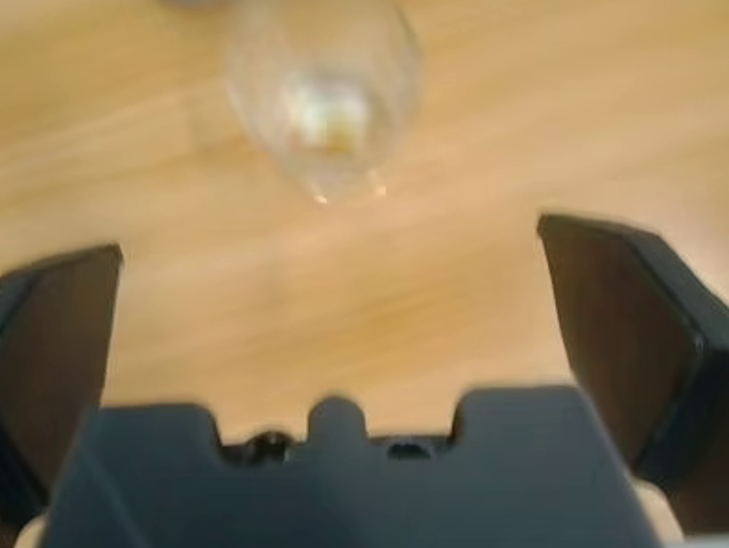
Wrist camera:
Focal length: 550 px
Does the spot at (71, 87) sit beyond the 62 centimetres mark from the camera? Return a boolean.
false
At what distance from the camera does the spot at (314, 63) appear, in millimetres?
283 millimetres
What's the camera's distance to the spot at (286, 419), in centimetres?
28.1 centimetres
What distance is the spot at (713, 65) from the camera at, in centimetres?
27.1 centimetres
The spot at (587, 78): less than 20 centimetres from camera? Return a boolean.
false
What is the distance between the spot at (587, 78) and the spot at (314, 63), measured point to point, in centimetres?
13.6 centimetres
